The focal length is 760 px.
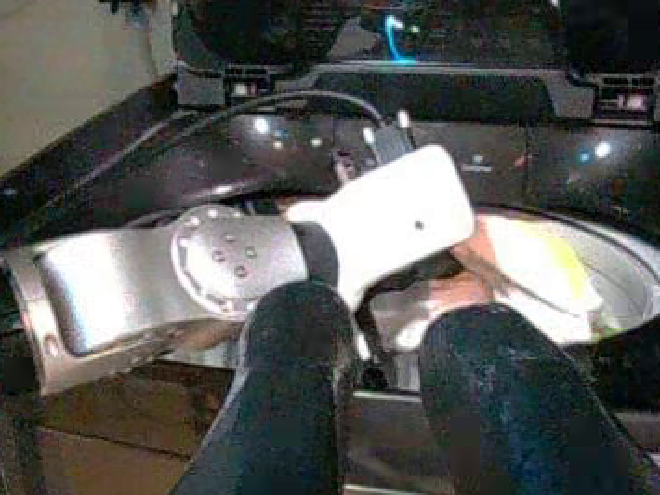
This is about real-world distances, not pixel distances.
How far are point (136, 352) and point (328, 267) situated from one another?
95 millimetres

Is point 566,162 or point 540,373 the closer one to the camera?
point 540,373

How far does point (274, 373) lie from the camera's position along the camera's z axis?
80 millimetres

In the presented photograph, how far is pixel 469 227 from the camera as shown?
34.4cm

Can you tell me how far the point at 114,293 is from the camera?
279mm

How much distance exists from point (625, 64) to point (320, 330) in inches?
24.97

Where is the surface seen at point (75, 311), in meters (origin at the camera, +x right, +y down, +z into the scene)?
(-0.093, 0.023, 0.273)

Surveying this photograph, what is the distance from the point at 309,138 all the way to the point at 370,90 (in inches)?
2.87

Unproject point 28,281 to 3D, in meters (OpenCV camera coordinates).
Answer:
(-0.108, 0.012, 0.270)

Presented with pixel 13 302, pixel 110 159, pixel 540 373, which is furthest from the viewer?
pixel 110 159

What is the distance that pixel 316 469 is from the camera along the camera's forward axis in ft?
0.217

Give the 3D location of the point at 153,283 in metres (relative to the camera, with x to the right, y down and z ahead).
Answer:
(-0.068, 0.014, 0.288)

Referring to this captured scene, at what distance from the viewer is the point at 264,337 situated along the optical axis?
0.292 ft

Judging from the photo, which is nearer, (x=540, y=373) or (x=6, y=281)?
(x=540, y=373)

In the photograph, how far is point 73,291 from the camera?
0.902ft

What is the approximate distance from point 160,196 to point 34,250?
1.308ft

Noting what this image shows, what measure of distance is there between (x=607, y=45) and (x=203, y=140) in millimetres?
370

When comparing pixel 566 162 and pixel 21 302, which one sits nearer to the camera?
pixel 21 302

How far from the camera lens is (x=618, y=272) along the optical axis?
23.49 inches

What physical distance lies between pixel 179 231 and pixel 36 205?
0.277 metres

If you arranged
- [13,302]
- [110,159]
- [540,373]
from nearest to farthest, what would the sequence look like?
[540,373]
[13,302]
[110,159]

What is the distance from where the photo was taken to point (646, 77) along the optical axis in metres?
0.647

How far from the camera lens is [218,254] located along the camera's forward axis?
306 mm
